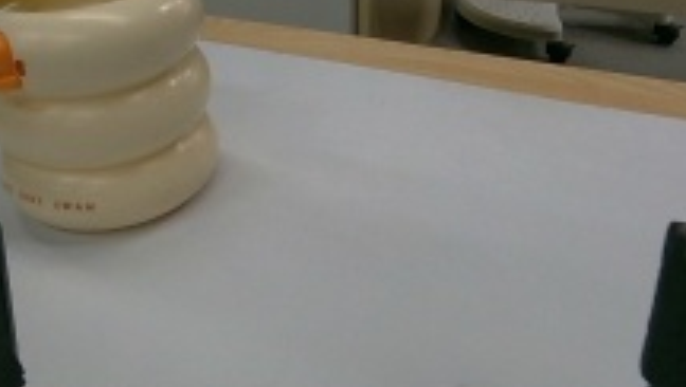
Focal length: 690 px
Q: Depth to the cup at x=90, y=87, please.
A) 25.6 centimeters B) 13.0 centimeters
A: A)
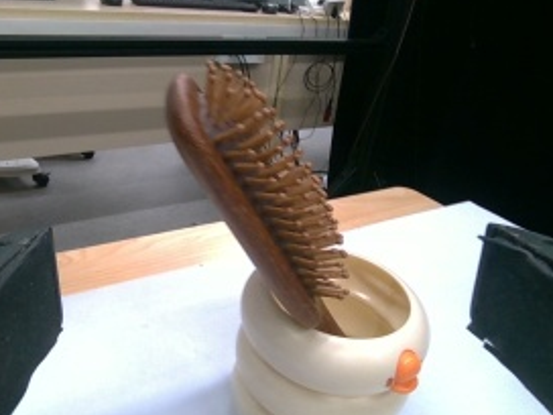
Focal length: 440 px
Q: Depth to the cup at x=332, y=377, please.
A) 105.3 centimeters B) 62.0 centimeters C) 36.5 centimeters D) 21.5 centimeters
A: D)
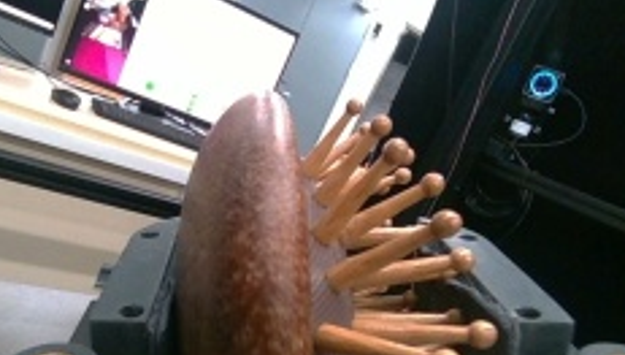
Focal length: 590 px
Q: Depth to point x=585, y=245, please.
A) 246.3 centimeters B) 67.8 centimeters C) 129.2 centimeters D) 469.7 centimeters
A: C)
